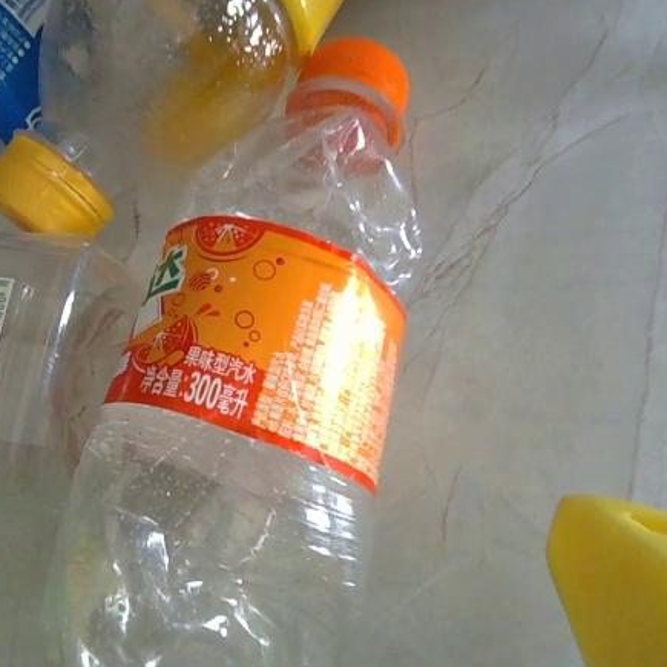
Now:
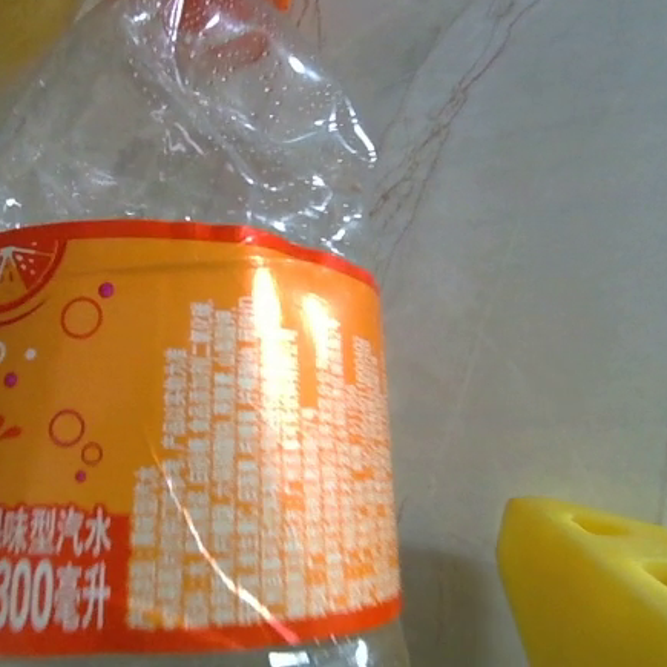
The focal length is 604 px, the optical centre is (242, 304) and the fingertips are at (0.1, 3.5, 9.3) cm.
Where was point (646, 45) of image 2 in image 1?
[619, 192]
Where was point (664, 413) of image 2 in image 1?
[632, 417]
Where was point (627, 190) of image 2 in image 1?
[608, 277]
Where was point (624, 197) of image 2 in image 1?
[606, 281]
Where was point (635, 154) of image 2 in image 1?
[613, 256]
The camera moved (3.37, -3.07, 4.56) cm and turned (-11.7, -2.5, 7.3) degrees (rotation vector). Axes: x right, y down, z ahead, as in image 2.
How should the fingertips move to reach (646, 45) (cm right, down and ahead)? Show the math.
In image 1: (619, 192)
Lens distortion: small
Corrected for the turn = (619, 192) rotated by (11.7, 2.5, -7.3) degrees = (658, -3)
Disparity in y = -3 − 45 = -48 px
Pixels from centre = -3 − 304 = -307 px
Depth = (focal length × move down − pixels from centre × move ahead) / disparity = (604 × (-3.07) − (-307) × 4.56) / (-48) = (-1854.28 − (-1399.92)) / (-48) = -454.36 / (-48) = 9.5 cm
Right of the camera = (x − centre x) × depth / focal length = (646 − 242) × 9.5 / 604 = 6.4 cm
Down from the camera = (y − centre y) × depth / focal length = (45 − 304) × 9.5 / 604 = -4.1 cm
Offset = (right, down, depth) − fingertips = (6.4, -4.1, 9.5) − (0.1, 3.5, 9.3) = (6.3, -7.6, 0.2) cm
Would closing now pinch that exact spot? no
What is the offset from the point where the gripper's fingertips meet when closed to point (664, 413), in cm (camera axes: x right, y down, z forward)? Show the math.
In image 1: (632, 417)
Lens distortion: small
Corrected for the turn = (632, 417) rotated by (11.7, 2.5, -7.3) degrees = (670, 241)
Disparity in y = 241 − 413 = -172 px
Pixels from centre = 241 − 304 = -63 px
Depth = (focal length × move down − pixels from centre × move ahead) / disparity = (604 × (-3.07) − (-63) × 4.56) / (-172) = (-1854.28 − (-287.28)) / (-172) = -1567 / (-172) = 9.1 cm
Right of the camera = (x − centre x) × depth / focal length = (664 − 242) × 9.1 / 604 = 6.4 cm
Down from the camera = (y − centre y) × depth / focal length = (413 − 304) × 9.1 / 604 = 1.6 cm
Offset = (right, down, depth) − fingertips = (6.4, 1.6, 9.1) − (0.1, 3.5, 9.3) = (6.3, -1.9, -0.2) cm
Would closing now pinch that exact spot? no
